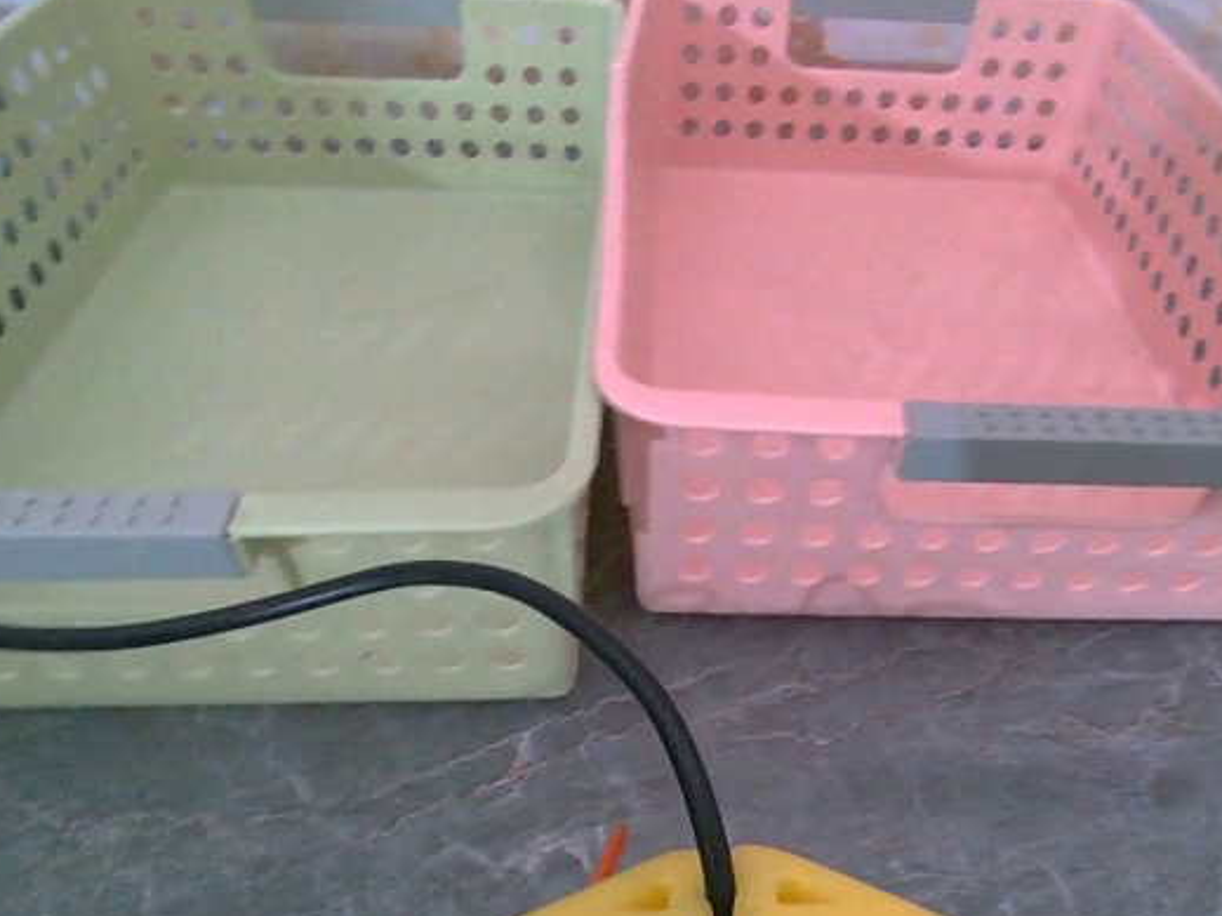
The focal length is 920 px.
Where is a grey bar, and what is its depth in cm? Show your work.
Location: (1070, 446)
Edges: (1087, 483), (1088, 407)
Size in pixels = sqrt((1088 - 1087)^2 + (483 - 407)^2) = 76 px
True size: about 1.6 cm
Distance = focal length * true size / size in pixels = 920 * 1.6 / 76 = 19.4 cm
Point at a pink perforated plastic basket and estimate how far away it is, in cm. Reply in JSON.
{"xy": [1001, 335], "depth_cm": 35.2}
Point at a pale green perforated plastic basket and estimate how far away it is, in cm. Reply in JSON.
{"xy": [279, 307], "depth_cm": 34.3}
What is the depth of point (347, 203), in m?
0.395
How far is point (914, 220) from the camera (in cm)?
40.6
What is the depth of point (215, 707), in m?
0.234
